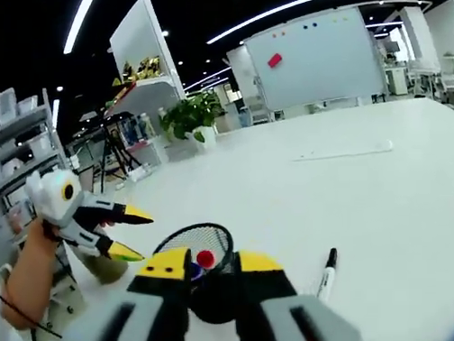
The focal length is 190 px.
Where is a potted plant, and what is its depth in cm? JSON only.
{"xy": [196, 114], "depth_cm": 94.8}
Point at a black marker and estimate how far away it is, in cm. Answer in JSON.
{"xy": [327, 272], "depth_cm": 15.5}
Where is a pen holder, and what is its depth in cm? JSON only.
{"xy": [192, 240], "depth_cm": 20.4}
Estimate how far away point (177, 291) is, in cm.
6.0
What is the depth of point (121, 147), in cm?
113.8
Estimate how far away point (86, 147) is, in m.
4.930
